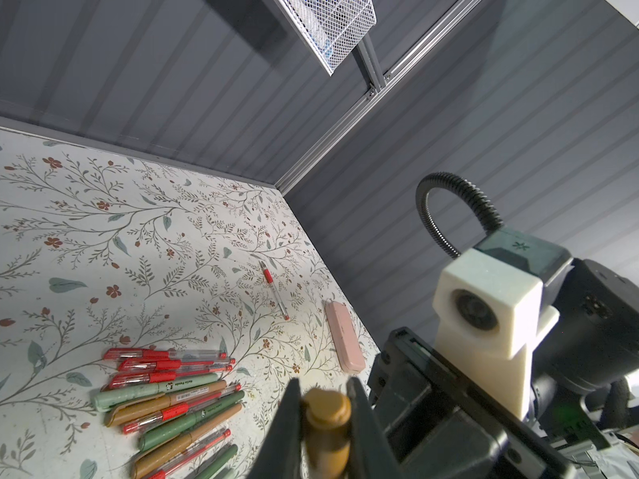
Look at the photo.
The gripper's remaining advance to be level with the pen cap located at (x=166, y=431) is 103 mm.
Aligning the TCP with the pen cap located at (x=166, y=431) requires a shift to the left.
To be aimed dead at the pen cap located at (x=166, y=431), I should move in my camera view down.
